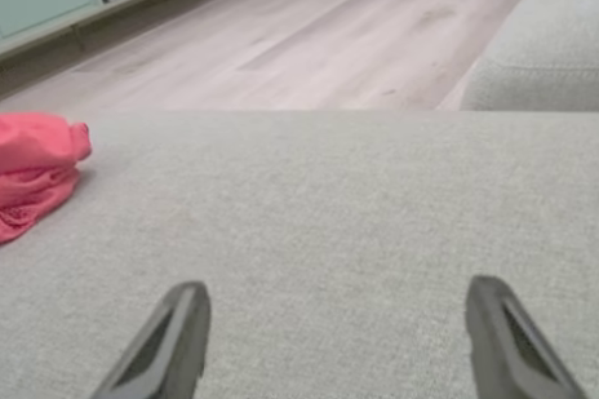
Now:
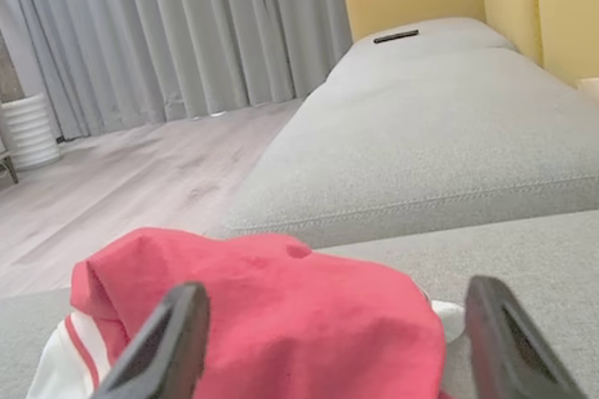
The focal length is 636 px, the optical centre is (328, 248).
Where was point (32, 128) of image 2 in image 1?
out of view
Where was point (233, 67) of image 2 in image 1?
out of view
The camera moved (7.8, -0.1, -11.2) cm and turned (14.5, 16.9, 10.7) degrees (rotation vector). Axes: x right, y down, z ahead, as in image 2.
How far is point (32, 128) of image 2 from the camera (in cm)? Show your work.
Same point in image 1: out of view, so can't triangulate
Depth ≈ 346.9 cm
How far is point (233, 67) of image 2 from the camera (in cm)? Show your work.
Same point in image 1: out of view, so can't triangulate
Depth ≈ 398.2 cm
